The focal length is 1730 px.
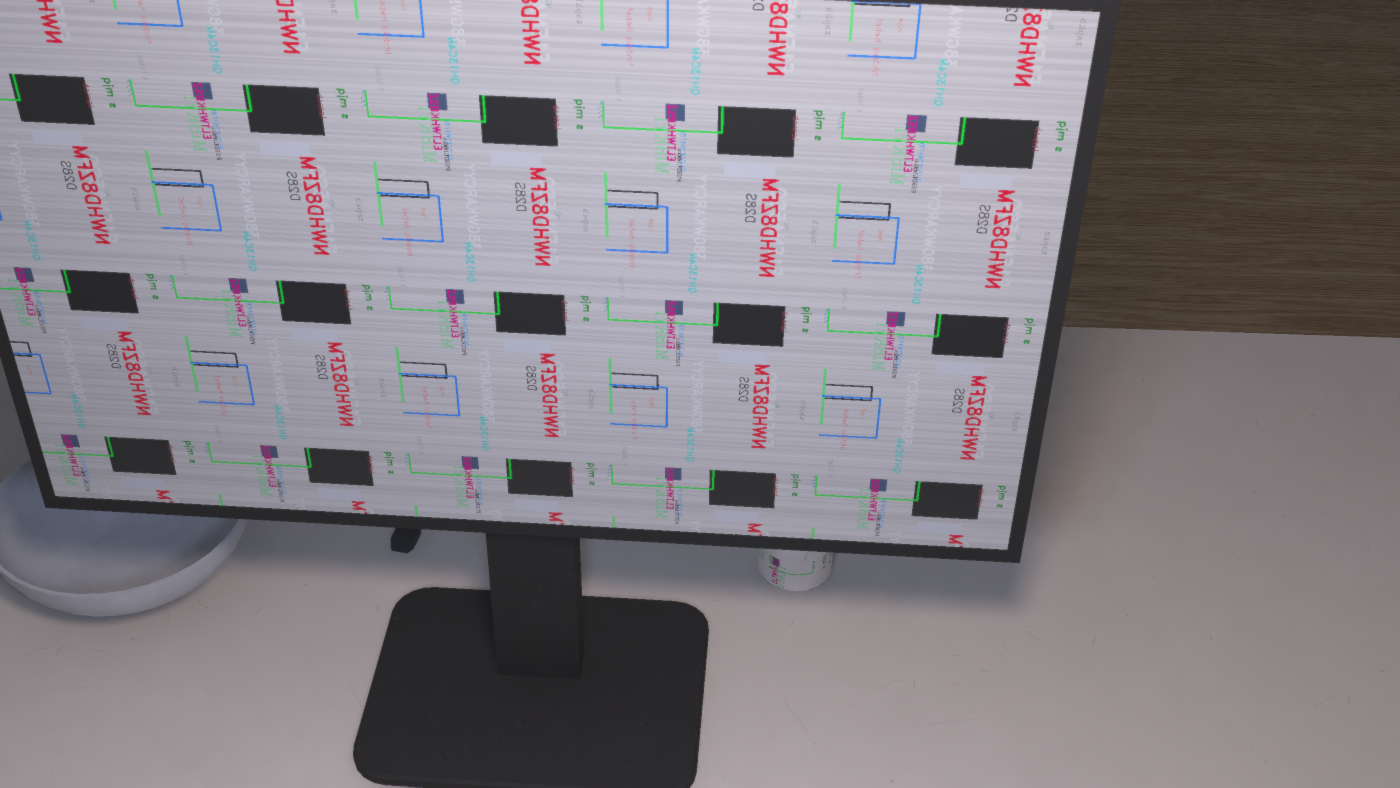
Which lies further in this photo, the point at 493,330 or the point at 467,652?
the point at 467,652

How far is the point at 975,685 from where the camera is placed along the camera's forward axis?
1162mm

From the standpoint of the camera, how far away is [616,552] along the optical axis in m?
1.26

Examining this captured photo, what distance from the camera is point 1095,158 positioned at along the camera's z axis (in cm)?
321.5

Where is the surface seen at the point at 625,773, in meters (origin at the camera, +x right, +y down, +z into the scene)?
(-0.047, 0.239, 1.087)

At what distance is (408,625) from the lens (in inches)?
46.61

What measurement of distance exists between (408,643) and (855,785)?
316 millimetres

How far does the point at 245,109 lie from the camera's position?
88.1 centimetres

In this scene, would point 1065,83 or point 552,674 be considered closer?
point 1065,83

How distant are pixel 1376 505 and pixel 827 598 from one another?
17.12 inches

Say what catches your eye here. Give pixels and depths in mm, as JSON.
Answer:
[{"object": "plug", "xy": [404, 539], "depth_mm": 1253}]

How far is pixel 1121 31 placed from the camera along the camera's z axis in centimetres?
362.1

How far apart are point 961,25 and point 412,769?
576mm

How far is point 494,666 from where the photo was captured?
3.791ft

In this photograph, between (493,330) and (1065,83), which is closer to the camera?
(1065,83)

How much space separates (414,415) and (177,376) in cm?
13.7

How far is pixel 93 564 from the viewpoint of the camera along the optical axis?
1.23 meters

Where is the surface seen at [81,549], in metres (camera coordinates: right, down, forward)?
(-0.446, 0.112, 1.245)
